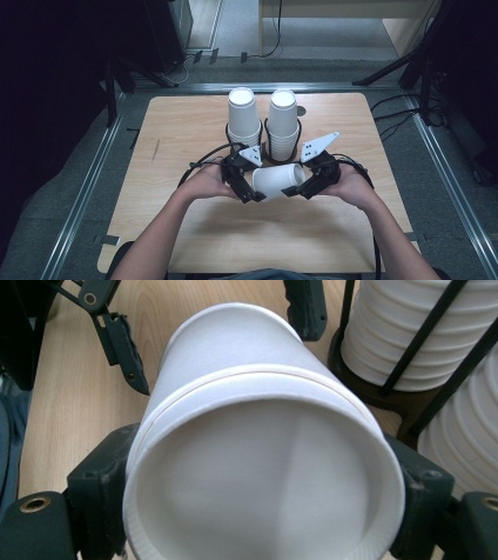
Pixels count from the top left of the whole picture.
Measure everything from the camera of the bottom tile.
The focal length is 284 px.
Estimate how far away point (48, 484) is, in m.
0.230
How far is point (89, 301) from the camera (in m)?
0.133
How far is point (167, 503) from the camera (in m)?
0.072
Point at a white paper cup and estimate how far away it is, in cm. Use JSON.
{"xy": [252, 465], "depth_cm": 6.8}
